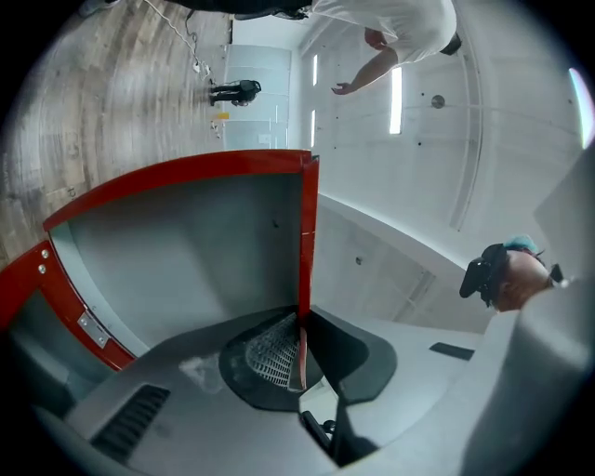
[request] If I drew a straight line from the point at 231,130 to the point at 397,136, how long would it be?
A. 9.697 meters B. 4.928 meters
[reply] B. 4.928 meters
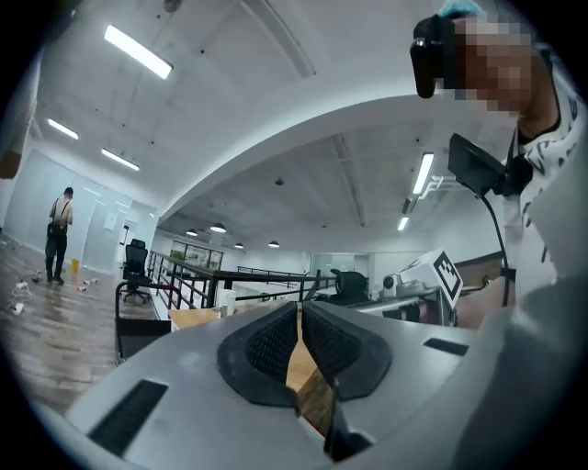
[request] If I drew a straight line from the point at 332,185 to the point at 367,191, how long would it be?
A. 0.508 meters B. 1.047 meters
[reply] B. 1.047 meters
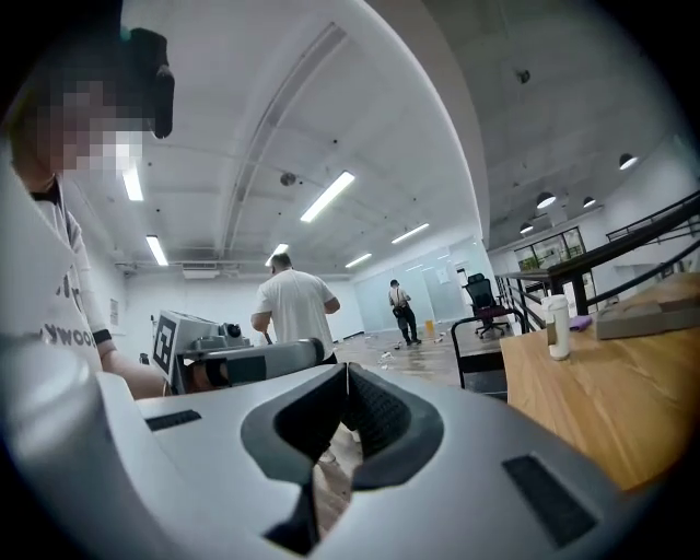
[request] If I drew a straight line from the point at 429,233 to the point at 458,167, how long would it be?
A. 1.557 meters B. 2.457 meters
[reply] B. 2.457 meters
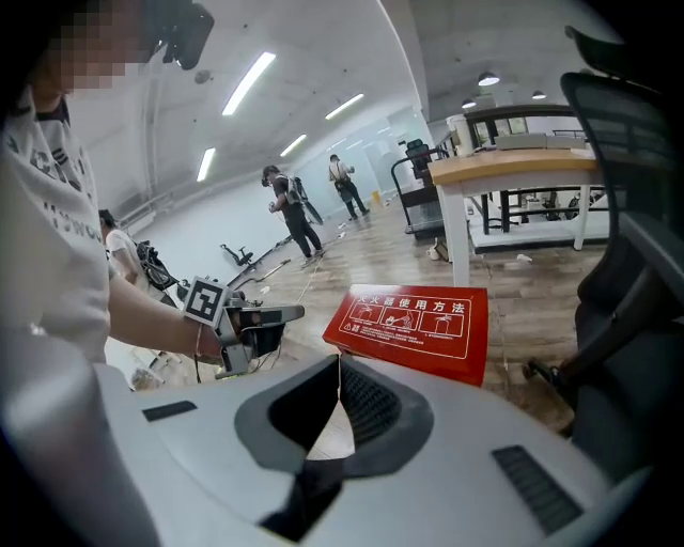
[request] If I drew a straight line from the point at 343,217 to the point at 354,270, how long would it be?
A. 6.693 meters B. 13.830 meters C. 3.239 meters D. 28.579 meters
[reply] C. 3.239 meters
